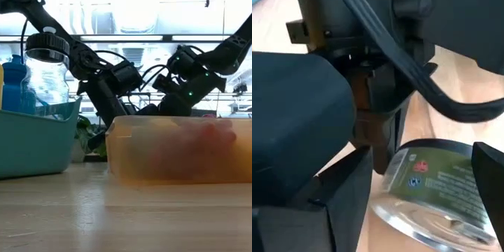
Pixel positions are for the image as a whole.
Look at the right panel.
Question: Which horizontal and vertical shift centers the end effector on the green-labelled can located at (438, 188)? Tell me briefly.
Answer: 0.006 metres right and 0.017 metres down, roughly.

